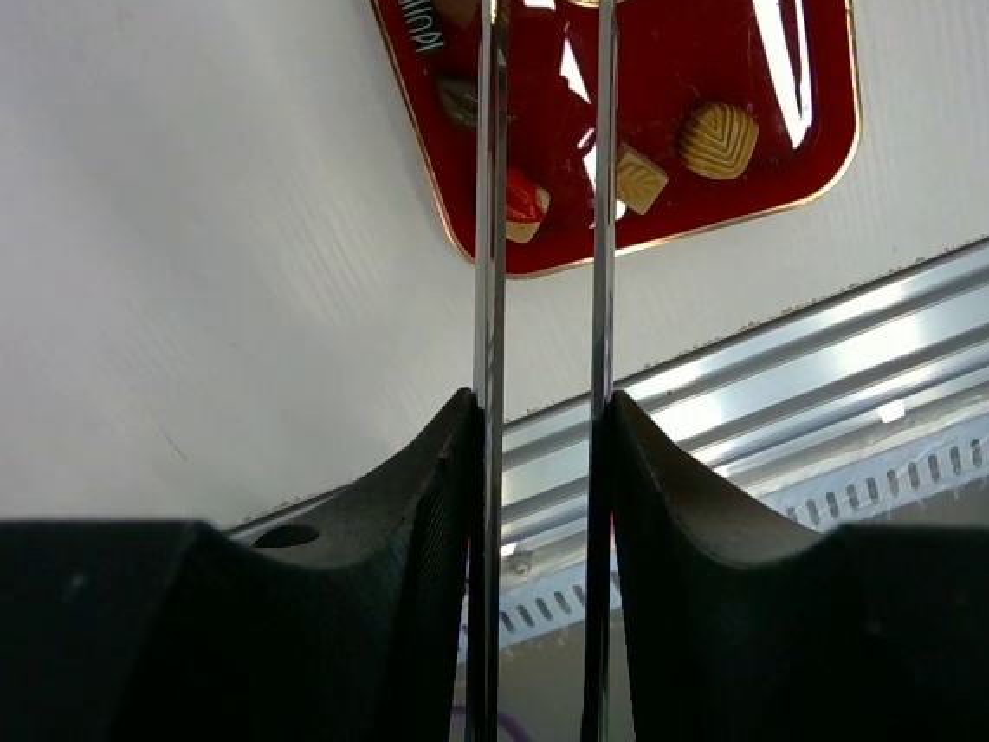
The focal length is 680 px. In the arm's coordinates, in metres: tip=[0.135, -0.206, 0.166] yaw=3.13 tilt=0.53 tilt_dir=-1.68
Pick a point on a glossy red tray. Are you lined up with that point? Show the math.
Glossy red tray: at (736, 21)
Where the gripper would land: (523, 255)
Error right in the image: about 0.084 m
Error up in the image: about 0.090 m
Image right, in the arm's axes = (cos(yaw), sin(yaw)) = (cos(3.13), sin(3.13)) = (-1.000, 0.012)
Image up, in the arm's axes = (-sin(yaw), cos(yaw)) = (-0.012, -1.000)
Move = error right * image right + error up * image up = 0.084 * (-1.000, 0.012) + 0.090 * (-0.012, -1.000) = (-0.085, -0.089) m
New position = tip + move = (0.135, -0.206) + (-0.085, -0.089) = (0.050, -0.295) m
Distance to move = sqrt((-0.085)^2 + (-0.089)^2) = 0.123 m
Lined up (within 0.02 m)? 0.123 >= 0.02, so no
